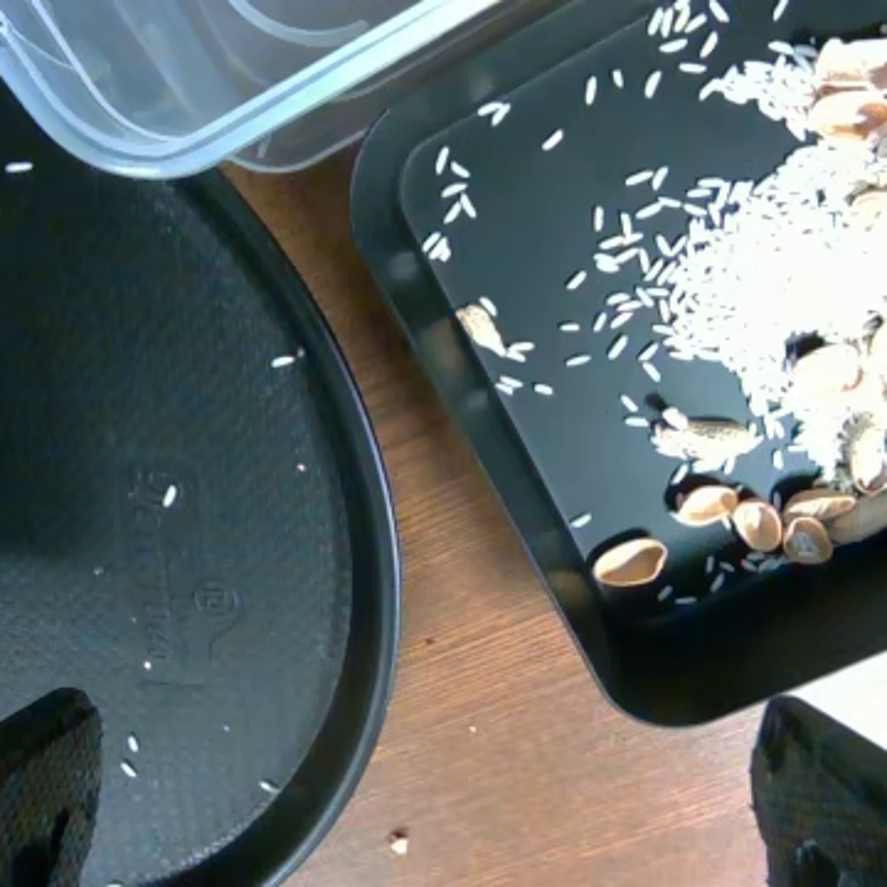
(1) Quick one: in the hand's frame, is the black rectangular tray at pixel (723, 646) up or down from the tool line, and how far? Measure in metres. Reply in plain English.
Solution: For the arm to point straight at the black rectangular tray at pixel (723, 646), its up/down shift in the gripper's own frame is 0.089 meters down.
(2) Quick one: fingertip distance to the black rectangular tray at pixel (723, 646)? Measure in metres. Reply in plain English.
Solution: The separation between the fingertips and the black rectangular tray at pixel (723, 646) measures 0.181 meters.
